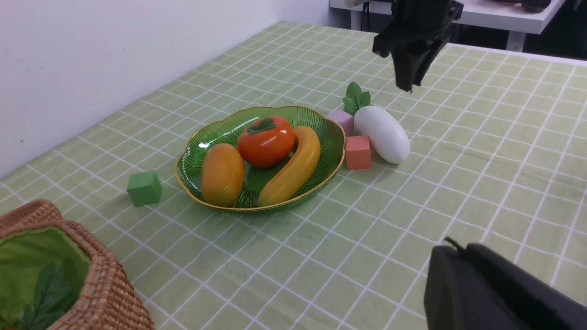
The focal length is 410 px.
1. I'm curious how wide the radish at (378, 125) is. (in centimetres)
4.8 cm
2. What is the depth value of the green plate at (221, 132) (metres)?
0.651 m
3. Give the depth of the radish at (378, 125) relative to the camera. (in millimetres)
582 mm
